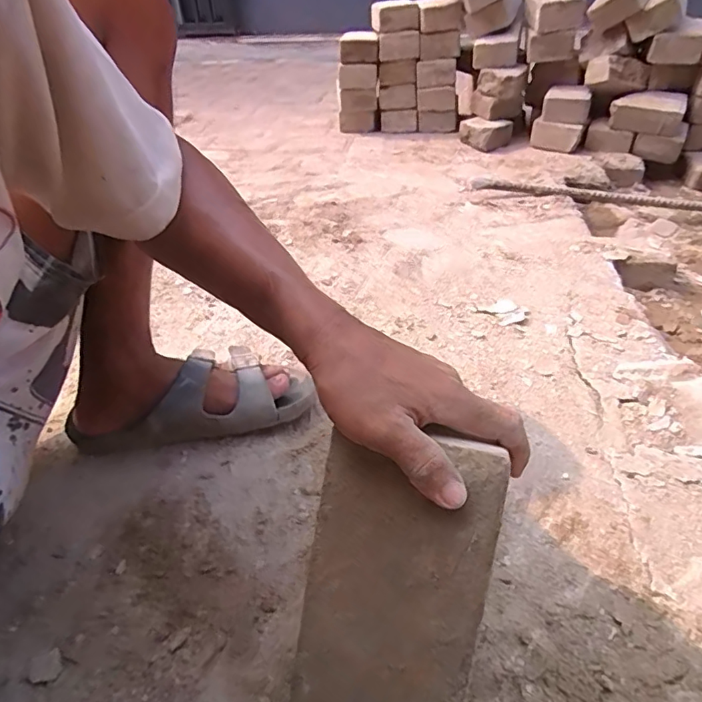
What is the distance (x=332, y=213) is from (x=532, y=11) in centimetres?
74.6

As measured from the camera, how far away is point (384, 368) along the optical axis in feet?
0.941

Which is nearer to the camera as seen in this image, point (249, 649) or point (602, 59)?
point (249, 649)

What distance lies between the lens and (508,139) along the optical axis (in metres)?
1.330

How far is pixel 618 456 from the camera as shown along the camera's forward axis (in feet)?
1.673

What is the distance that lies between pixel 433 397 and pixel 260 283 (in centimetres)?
13.1

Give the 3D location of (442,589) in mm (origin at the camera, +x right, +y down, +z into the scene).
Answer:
(52, 135, 289)

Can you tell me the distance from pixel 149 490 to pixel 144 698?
0.190m

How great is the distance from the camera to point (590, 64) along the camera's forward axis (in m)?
1.199

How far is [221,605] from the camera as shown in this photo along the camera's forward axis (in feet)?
1.386

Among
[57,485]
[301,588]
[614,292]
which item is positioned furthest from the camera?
[614,292]

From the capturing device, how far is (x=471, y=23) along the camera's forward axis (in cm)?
125.3

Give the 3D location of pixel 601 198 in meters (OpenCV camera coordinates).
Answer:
(0.543, -0.330, 1.104)

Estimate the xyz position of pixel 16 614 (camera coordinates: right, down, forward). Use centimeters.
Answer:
(-28.1, 22.1, 42.8)

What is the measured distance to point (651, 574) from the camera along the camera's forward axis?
16.44 inches

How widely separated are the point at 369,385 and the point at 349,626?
0.481 ft

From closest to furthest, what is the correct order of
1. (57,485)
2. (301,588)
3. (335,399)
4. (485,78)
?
(335,399), (301,588), (57,485), (485,78)

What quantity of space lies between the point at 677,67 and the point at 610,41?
0.158 metres

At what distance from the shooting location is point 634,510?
465mm

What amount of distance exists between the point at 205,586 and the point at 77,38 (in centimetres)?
40.3

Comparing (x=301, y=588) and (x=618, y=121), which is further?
(x=618, y=121)

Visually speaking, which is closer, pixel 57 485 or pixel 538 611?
pixel 538 611

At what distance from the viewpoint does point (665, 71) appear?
115.6 cm
